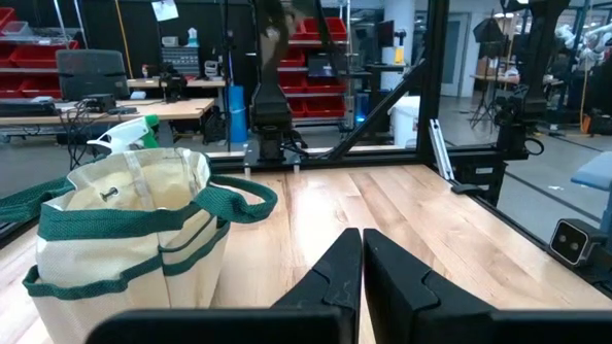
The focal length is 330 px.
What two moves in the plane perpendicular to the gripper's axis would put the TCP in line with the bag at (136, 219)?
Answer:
Left by 13.9cm, down by 3.8cm
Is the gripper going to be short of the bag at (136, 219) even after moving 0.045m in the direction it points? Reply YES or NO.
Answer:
YES
